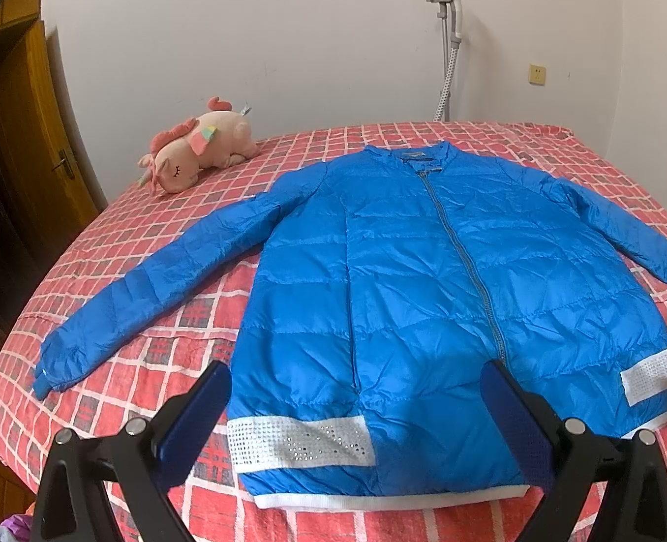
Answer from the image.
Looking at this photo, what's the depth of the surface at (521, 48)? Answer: That's 82.6 centimetres.
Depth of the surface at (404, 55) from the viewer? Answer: I'd say 94.8 centimetres.
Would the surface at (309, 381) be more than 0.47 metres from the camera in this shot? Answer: No.
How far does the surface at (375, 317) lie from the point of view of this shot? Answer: Approximately 26.1 centimetres.
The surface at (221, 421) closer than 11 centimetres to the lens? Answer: No.
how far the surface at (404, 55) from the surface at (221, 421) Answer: roughly 127.0 centimetres
